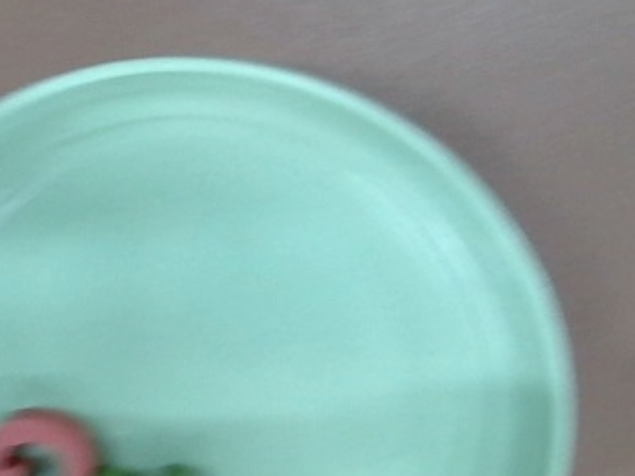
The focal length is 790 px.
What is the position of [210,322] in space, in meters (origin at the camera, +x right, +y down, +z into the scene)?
(-0.030, 0.024, 0.219)

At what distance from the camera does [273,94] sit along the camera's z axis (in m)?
0.193

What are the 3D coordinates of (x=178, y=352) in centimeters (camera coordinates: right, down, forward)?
(-4.0, 3.3, 22.1)

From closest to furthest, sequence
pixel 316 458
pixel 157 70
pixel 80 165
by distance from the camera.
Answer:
pixel 157 70 < pixel 80 165 < pixel 316 458

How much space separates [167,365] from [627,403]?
0.134 m

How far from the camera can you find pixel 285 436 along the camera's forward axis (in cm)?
22.7

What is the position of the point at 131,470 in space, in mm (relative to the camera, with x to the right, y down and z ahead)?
(-55, 69, 227)

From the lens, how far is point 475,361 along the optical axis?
0.722ft

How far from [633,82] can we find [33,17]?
0.159m

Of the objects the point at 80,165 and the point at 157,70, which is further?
the point at 80,165

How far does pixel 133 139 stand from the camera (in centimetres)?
20.6

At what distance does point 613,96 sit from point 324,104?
0.081 meters

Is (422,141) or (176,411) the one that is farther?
(176,411)

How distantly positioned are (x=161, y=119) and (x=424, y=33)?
0.072m

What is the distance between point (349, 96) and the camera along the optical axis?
7.35 inches

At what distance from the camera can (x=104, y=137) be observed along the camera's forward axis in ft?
0.669

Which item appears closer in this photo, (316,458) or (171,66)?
(171,66)

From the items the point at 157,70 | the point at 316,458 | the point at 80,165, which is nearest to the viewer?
the point at 157,70

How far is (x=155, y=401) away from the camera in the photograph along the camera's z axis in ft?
0.732

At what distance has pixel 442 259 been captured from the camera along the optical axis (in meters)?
0.214

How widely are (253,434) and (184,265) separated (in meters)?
0.054

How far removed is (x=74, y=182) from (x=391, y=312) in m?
0.094

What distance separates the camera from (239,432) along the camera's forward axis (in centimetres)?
22.6
